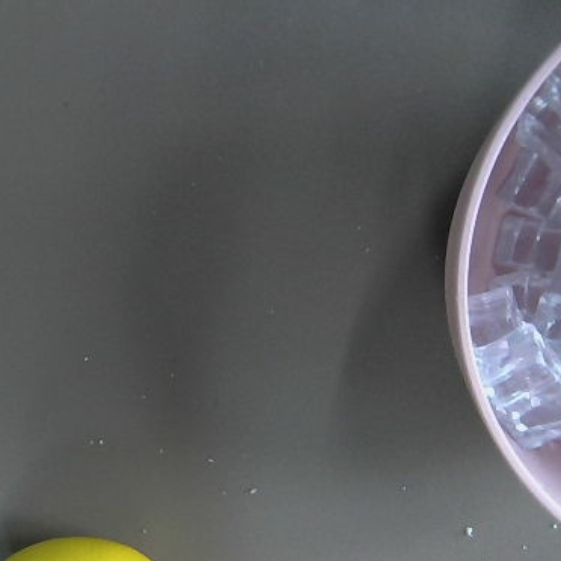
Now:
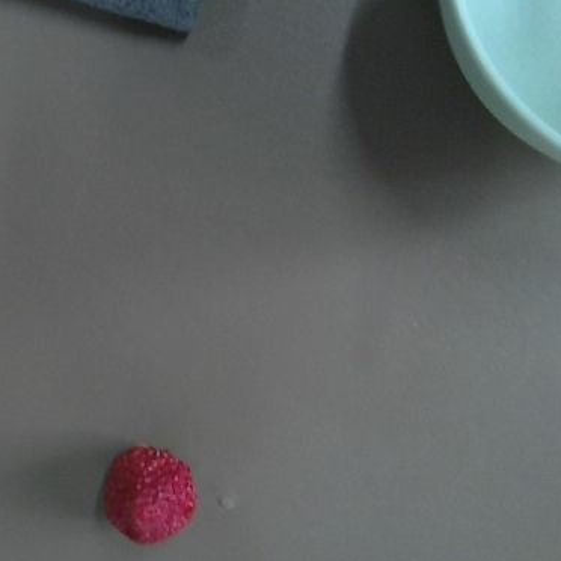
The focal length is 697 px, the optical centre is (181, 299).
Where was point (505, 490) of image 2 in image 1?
[0, 95]
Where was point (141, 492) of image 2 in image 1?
out of view
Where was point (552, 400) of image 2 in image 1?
[28, 20]
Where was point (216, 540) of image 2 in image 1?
out of view
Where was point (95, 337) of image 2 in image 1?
out of view
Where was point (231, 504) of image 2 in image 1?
out of view
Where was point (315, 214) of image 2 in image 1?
out of view
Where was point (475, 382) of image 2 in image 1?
out of view
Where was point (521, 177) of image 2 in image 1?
out of view
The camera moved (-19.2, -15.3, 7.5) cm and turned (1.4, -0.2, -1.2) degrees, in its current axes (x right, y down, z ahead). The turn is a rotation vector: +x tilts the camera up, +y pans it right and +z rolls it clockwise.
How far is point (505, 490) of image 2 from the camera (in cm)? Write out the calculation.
Same point in image 1: (0, 95)
Lens distortion: small
Without the rotation = (0, 95) rotated by (-1.4, 0.2, 1.2) degrees = (8, 110)
Disparity in x = 8 - 505 = -497 px
Pixels from centre = 8 - 181 = -173 px
Depth = (focal length · move right - pixels from centre · move ahead) / disparity = (697 · (-19.2) - (-173) · 7.5) / (-497) = (-13382.4 - (-1297.5)) / (-497) = -12084.9 / (-497) = 24.3 cm
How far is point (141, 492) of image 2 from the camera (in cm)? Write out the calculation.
Same point in image 1: out of view, so can't triangulate
Estimated depth ≈ 22.6 cm
